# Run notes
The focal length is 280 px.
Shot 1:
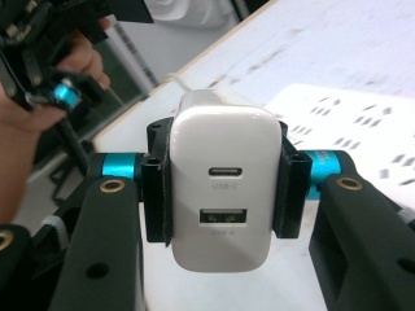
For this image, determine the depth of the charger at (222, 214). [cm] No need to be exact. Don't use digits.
nine centimetres

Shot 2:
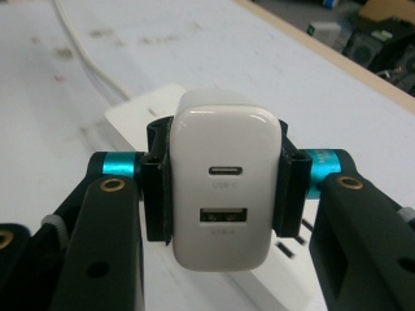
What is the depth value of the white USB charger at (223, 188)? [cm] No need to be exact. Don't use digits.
nine centimetres

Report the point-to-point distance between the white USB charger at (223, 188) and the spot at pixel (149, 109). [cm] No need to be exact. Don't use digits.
nineteen centimetres

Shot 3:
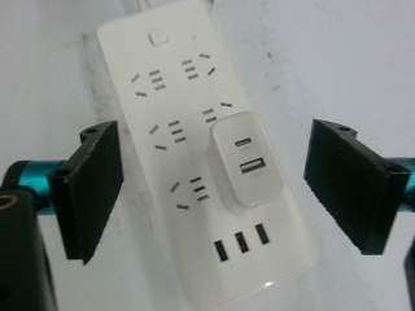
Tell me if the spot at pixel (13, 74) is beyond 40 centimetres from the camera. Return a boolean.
false

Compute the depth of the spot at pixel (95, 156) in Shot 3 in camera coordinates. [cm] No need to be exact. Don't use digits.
nine centimetres

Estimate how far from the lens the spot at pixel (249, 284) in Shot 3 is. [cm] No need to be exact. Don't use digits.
seventeen centimetres

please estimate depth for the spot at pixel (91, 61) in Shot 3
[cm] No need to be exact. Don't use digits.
twenty-three centimetres

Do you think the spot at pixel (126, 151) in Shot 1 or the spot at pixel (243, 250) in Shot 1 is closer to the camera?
the spot at pixel (243, 250) in Shot 1

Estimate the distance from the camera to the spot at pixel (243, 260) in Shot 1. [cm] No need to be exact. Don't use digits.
nine centimetres

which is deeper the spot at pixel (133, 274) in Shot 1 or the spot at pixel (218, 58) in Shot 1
the spot at pixel (218, 58) in Shot 1

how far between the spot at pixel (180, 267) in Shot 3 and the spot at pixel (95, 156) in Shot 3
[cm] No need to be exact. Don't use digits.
eleven centimetres

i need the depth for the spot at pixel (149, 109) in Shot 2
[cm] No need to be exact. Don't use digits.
twenty-six centimetres

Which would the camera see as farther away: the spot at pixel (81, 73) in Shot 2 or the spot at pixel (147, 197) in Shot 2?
the spot at pixel (81, 73) in Shot 2

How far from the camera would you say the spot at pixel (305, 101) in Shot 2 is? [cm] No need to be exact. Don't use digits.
thirty-five centimetres

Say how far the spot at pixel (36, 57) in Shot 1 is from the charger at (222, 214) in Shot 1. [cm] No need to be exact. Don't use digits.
twenty centimetres

